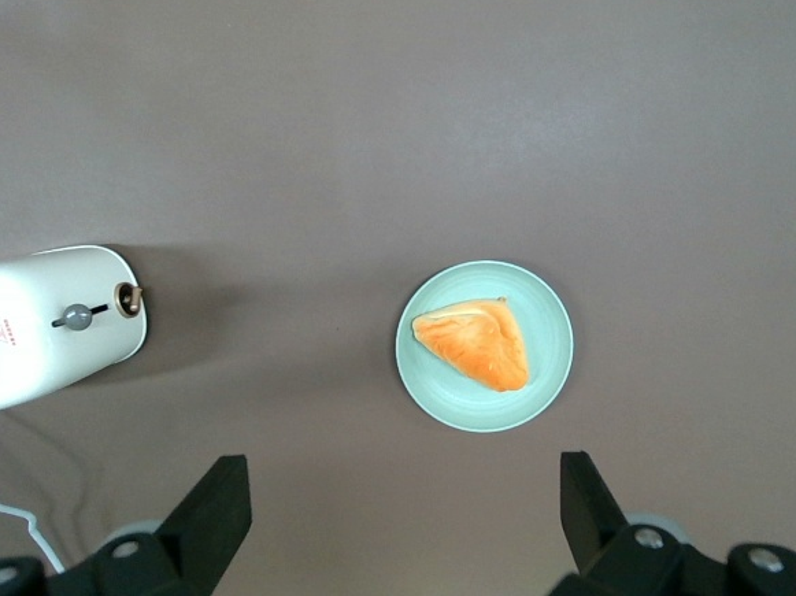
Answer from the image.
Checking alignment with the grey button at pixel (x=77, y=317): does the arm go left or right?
left
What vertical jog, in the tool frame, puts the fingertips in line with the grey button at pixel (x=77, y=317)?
3.0 cm down
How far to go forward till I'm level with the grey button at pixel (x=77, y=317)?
30.7 cm
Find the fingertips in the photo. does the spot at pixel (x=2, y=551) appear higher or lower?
lower
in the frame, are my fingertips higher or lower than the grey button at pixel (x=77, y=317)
lower
